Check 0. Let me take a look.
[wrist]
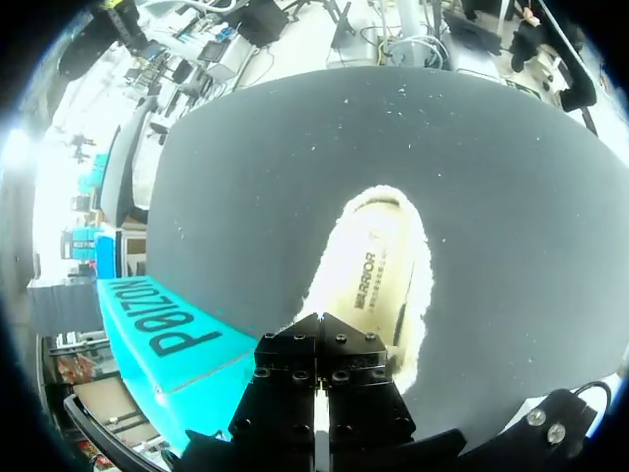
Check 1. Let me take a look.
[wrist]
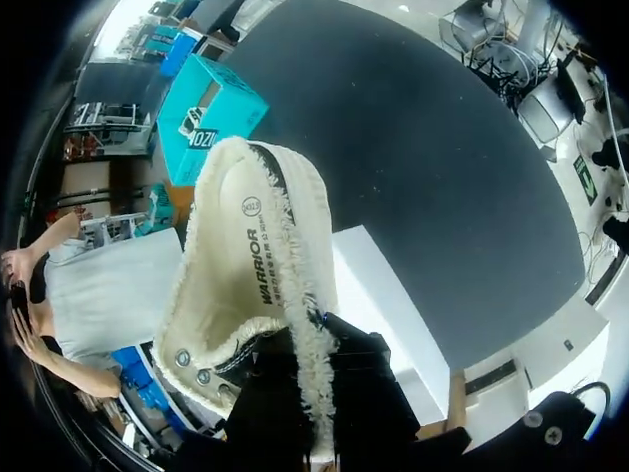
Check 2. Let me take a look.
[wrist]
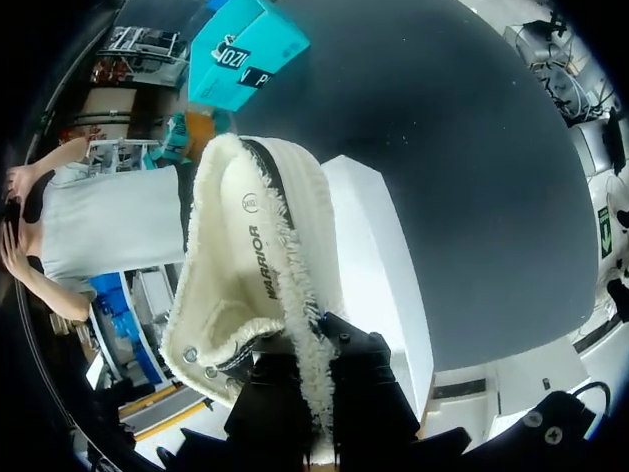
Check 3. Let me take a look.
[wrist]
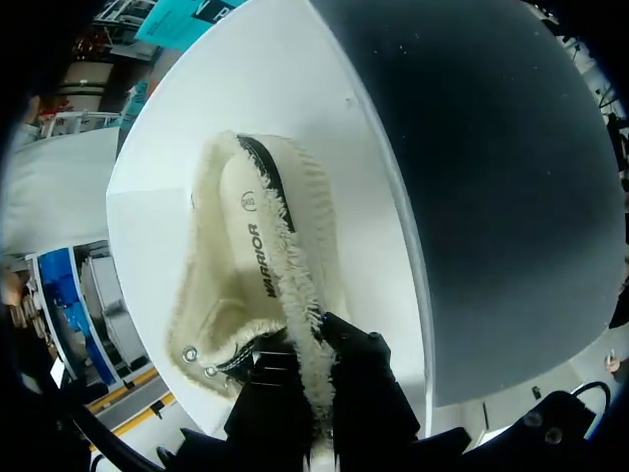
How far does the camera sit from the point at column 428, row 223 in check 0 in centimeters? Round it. 17 centimeters
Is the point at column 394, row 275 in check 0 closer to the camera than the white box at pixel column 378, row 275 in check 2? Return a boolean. True
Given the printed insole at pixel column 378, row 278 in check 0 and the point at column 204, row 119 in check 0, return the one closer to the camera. The printed insole at pixel column 378, row 278 in check 0
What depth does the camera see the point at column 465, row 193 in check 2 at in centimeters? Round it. 25 centimeters
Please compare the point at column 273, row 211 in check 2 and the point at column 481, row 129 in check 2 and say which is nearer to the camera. The point at column 273, row 211 in check 2
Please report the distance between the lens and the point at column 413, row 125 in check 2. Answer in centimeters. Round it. 28 centimeters
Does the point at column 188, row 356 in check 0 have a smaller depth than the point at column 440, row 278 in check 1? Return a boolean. True
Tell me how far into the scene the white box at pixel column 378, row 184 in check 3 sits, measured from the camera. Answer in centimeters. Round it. 17 centimeters
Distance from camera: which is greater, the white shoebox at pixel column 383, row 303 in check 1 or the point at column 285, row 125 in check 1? The point at column 285, row 125 in check 1
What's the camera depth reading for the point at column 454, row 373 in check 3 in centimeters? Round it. 16 centimeters
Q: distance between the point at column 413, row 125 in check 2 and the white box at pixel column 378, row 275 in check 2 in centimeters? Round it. 25 centimeters
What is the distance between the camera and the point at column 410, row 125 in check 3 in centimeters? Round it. 15 centimeters
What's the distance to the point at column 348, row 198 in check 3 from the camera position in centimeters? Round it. 19 centimeters
